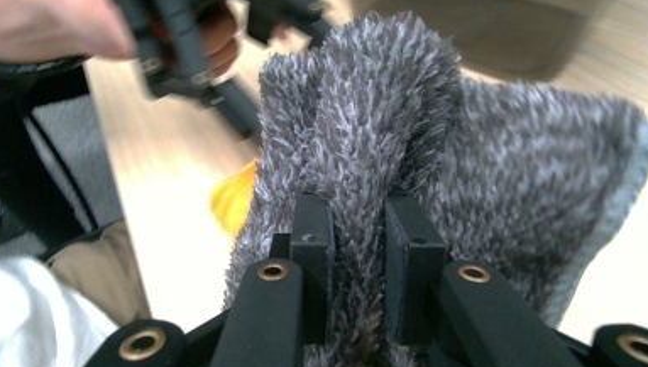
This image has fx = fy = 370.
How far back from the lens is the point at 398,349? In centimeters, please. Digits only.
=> 8.7
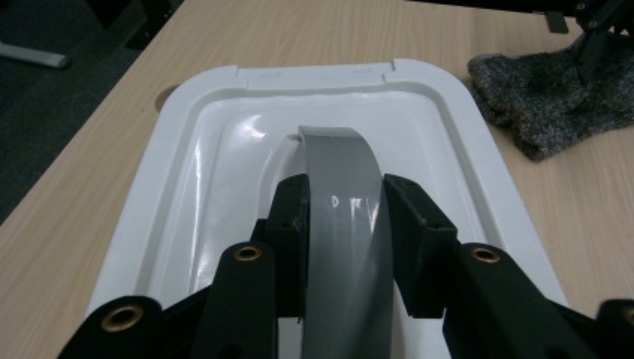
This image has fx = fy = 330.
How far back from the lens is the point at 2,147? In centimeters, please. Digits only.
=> 122.5
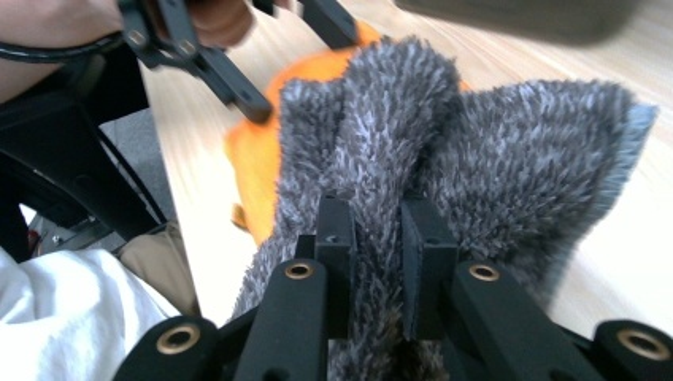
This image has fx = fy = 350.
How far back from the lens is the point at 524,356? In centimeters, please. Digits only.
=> 4.7
